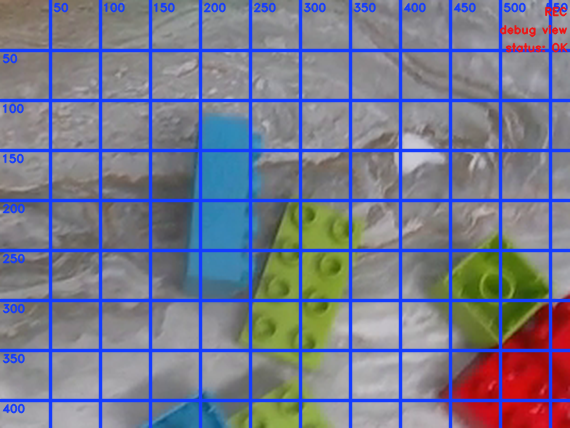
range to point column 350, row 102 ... 32.7 centimetres.
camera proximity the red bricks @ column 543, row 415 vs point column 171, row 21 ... The red bricks @ column 543, row 415.
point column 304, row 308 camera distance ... 28.4 centimetres.
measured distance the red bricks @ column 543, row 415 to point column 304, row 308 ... 9.6 centimetres.
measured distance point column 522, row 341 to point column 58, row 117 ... 20.4 centimetres.
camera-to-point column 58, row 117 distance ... 29.9 centimetres.
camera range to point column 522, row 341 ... 28.5 centimetres.
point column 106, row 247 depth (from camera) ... 28.4 centimetres.
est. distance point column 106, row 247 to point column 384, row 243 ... 11.3 centimetres.
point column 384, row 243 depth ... 30.8 centimetres.
